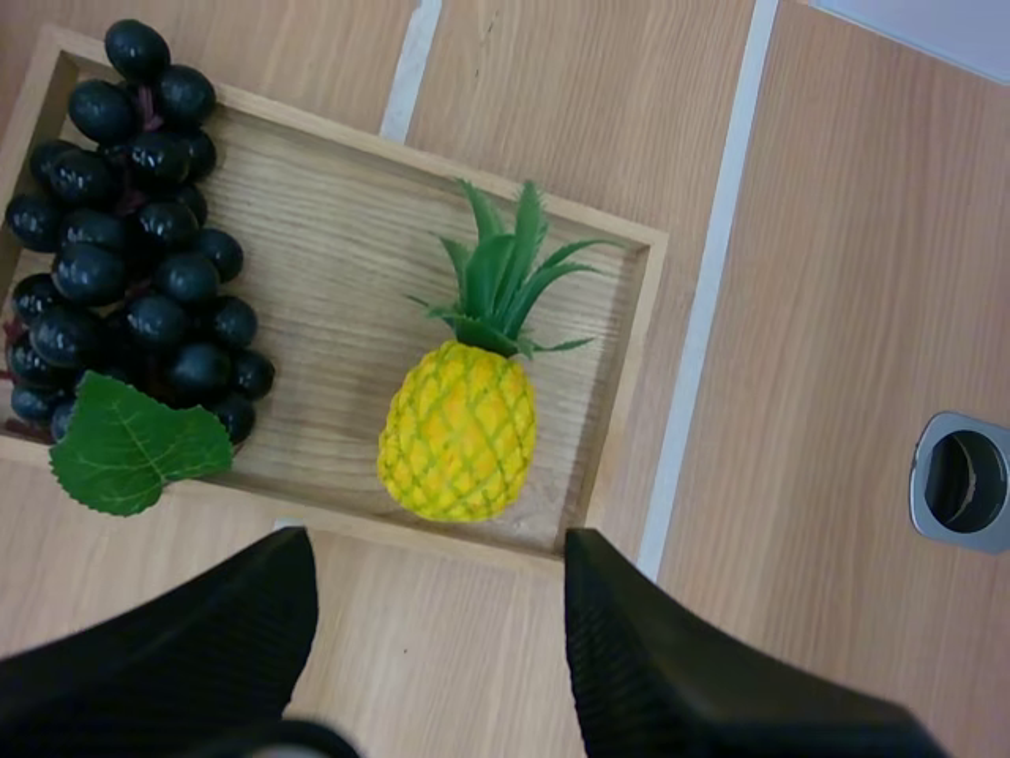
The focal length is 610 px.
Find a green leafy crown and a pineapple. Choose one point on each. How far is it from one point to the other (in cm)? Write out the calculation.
Green leafy crown: at (499, 283), depth ≈ 22.0 cm
Pineapple: at (458, 441), depth ≈ 21.0 cm
Difference across the image ≈ 5.7 cm
Depth difference = 22.0 - 21.0 = 1.0 cm
Straight-line distance = √(difference across the image² + depth difference²) = √(5.7² + 1.0²) = 5.8 cm
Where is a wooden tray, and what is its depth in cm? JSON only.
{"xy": [335, 209], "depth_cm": 26.2}
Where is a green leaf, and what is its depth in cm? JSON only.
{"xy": [128, 446], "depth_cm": 20.5}
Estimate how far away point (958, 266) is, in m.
0.332
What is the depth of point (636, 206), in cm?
29.7
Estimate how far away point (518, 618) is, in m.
0.281
